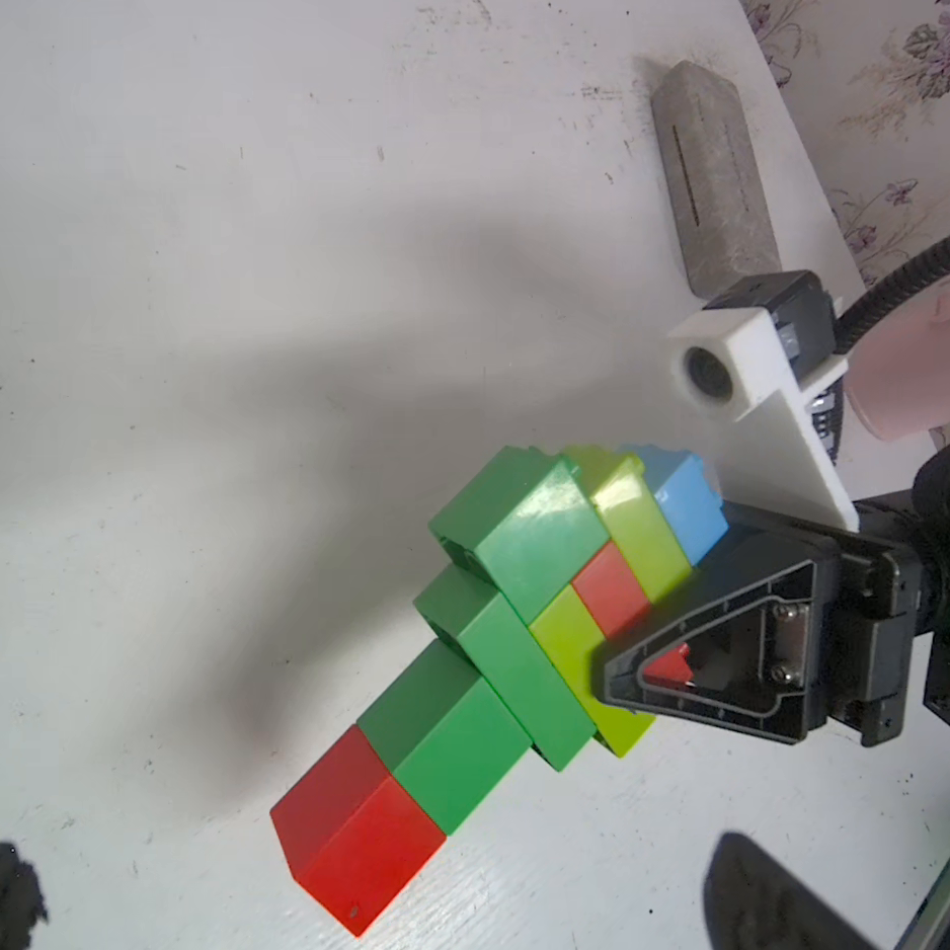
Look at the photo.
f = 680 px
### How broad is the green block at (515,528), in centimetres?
I'd estimate 4.3 cm.

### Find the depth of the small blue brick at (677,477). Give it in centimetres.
23.2 cm.

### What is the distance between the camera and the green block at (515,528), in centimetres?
Maybe 20.5 cm.

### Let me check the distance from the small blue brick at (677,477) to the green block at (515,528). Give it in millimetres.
Estimated: 68 mm.

